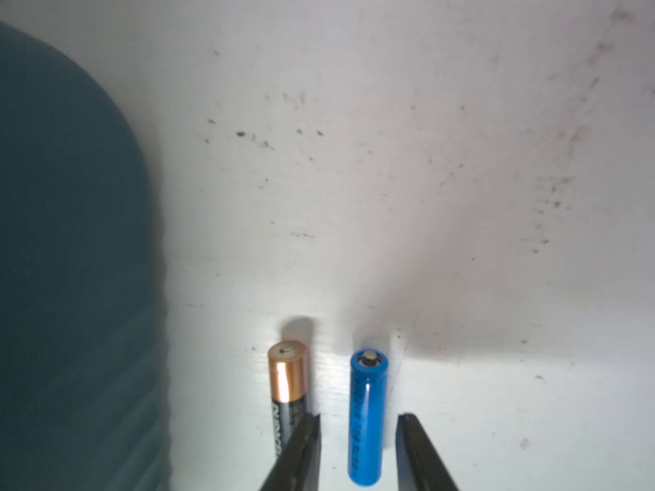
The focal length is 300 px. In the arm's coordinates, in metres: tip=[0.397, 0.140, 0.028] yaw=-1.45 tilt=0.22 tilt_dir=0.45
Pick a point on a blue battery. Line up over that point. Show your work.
Blue battery: at (366, 420)
Where the gripper would land: (354, 409)
Offset right in the picture ≈ 0.003 m
Offset up in the picture ≈ -0.004 m
Picture right, in the arm's axes = (cos(yaw), sin(yaw)) = (cos(-1.45), sin(-1.45)) = (0.121, -0.993)
Picture up, in the arm's axes = (-sin(yaw), cos(yaw)) = (0.993, 0.121)
Move = offset right × picture right + offset up × picture up = 0.003 × (0.121, -0.993) + (-0.004) × (0.993, 0.121) = (-0.004, -0.003) m
Target = tip + move = (0.397, 0.140) + (-0.004, -0.003) = (0.393, 0.137) m
Distance to move = √((-0.004)² + (-0.003)²) = 0.005 m
Already lined up (within 0.02 m)? 0.005 < 0.02, so yes
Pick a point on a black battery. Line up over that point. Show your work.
Black battery: at (288, 388)
Where the gripper would land: (354, 409)
Offset right in the picture ≈ -0.023 m
Offset up in the picture ≈ 0.007 m
Picture right, in the arm's axes = (cos(yaw), sin(yaw)) = (cos(-1.45), sin(-1.45)) = (0.121, -0.993)
Picture up, in the arm's axes = (-sin(yaw), cos(yaw)) = (0.993, 0.121)
Move = offset right × picture right + offset up × picture up = -0.023 × (0.121, -0.993) + 0.007 × (0.993, 0.121) = (0.004, 0.024) m
Target = tip + move = (0.397, 0.140) + (0.004, 0.024) = (0.401, 0.164) m
Distance to move = √(0.004² + 0.024²) = 0.024 m
Already lined up (within 0.02 m)? 0.024 ≥ 0.02, so no
